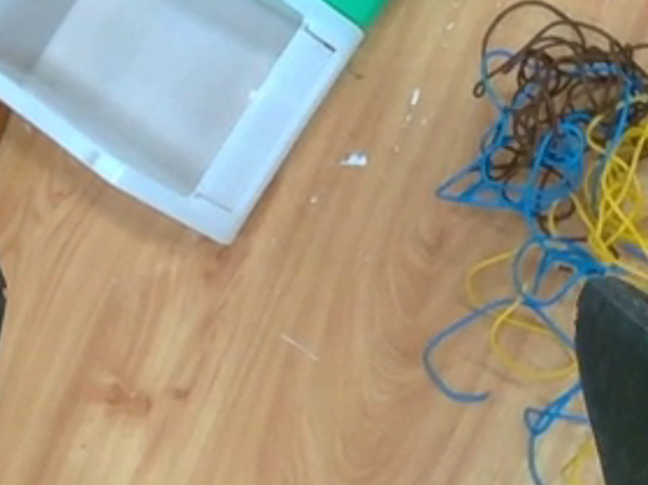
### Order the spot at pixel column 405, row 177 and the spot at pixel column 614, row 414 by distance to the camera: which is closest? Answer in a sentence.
Of the two, the spot at pixel column 405, row 177 and the spot at pixel column 614, row 414, the one nearest the camera is the spot at pixel column 614, row 414.

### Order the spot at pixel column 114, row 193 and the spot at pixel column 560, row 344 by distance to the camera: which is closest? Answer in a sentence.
Of the two, the spot at pixel column 114, row 193 and the spot at pixel column 560, row 344, the one nearest the camera is the spot at pixel column 560, row 344.

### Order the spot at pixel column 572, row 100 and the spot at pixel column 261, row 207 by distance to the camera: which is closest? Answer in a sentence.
Of the two, the spot at pixel column 572, row 100 and the spot at pixel column 261, row 207, the one nearest the camera is the spot at pixel column 572, row 100.

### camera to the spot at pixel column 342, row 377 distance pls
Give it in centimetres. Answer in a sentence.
In camera coordinates, the spot at pixel column 342, row 377 has a depth of 48.0 cm.

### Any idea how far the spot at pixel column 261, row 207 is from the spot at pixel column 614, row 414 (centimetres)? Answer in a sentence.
The straight-line distance between the spot at pixel column 261, row 207 and the spot at pixel column 614, row 414 is 37.7 cm.

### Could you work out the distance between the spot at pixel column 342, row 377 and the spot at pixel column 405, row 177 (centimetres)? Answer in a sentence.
The Euclidean distance from the spot at pixel column 342, row 377 to the spot at pixel column 405, row 177 measures 9.9 cm.

